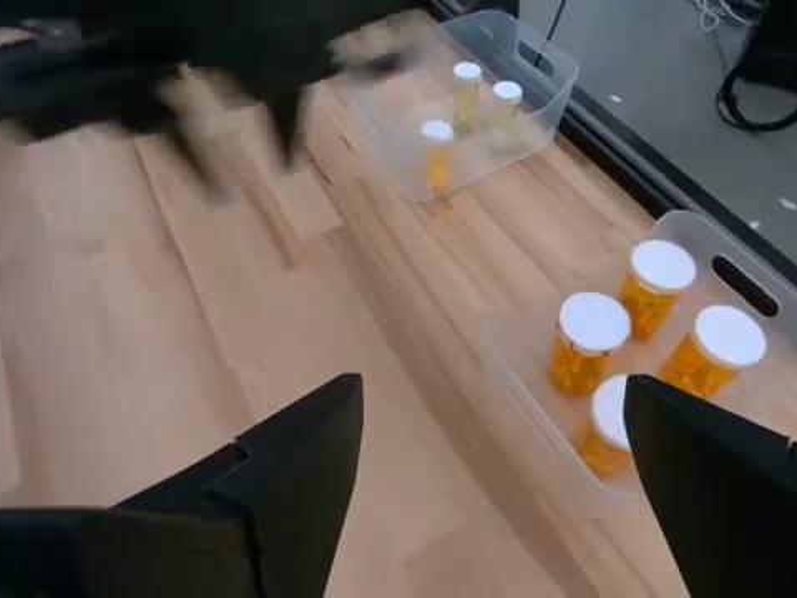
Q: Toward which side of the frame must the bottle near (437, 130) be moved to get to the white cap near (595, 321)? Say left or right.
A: right
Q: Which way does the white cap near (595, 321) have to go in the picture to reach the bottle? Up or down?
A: up
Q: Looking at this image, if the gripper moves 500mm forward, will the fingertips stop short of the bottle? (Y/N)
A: N
